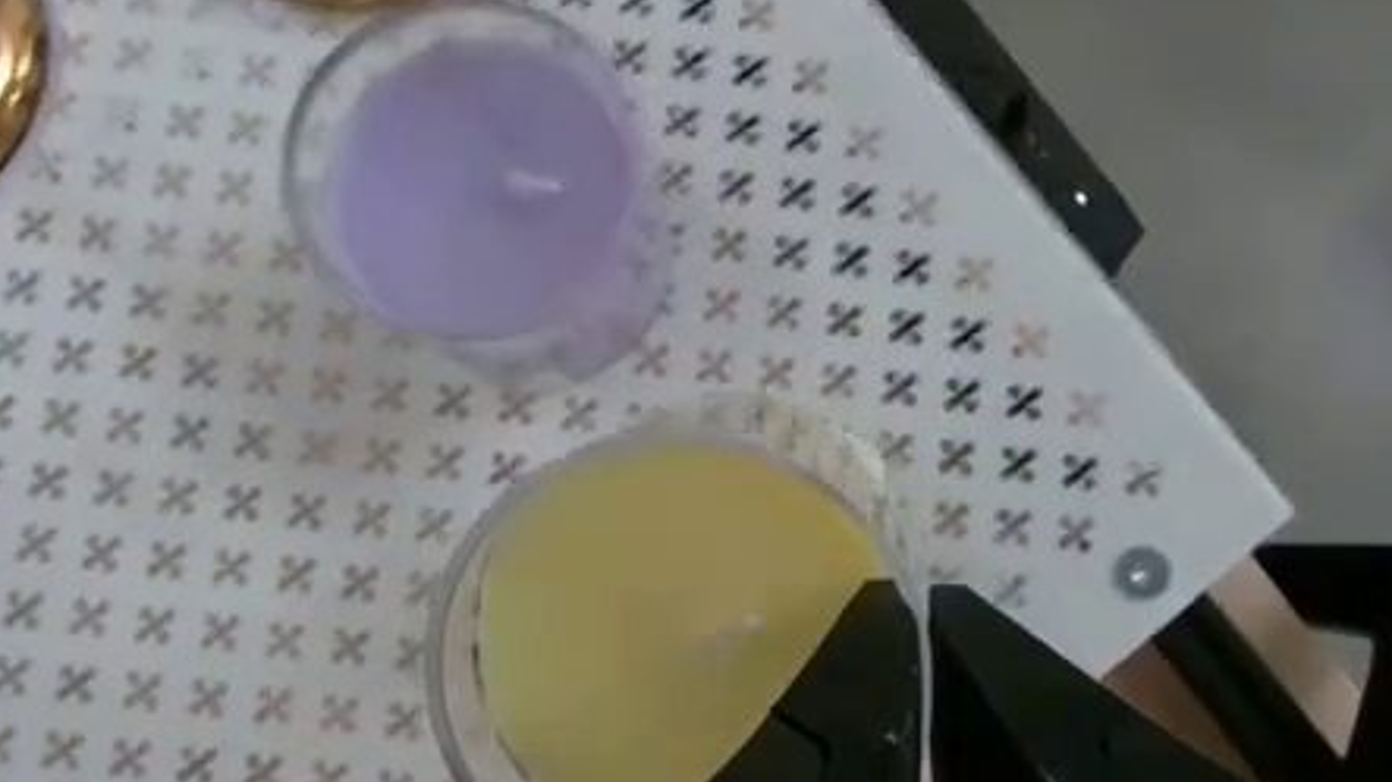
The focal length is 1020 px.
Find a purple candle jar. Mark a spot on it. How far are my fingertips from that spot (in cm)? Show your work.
Where the fingertips would meet: at (929, 624), depth: about 10.9 cm
Purple candle jar: at (472, 208), depth: about 15.2 cm
Forward = object depth - fingertip depth = 15.2 - 10.9 = 4.3 cm
Right of the fingertips: about -6.4 cm
Down from the fingertips: about -5.5 cm
Straight-line distance = sqrt(forward^2 + right^2 + down^2) = sqrt(4.3^2 + (-6.4)^2 + (-5.5)^2) = 9.5 cm
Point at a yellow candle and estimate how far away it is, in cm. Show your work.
Location: (680, 560)
Edges: (519, 759), (769, 461)
Size in pixels = sqrt((769 - 519)^2 + (759 - 461)^2) = 389 px
Actual size: about 4.3 cm
Distance = focal length * actual size / size in pixels = 1020 * 4.3 / 389 = 11.3 cm
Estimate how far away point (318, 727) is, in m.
0.17
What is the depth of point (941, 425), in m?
0.18
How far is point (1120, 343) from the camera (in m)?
0.19
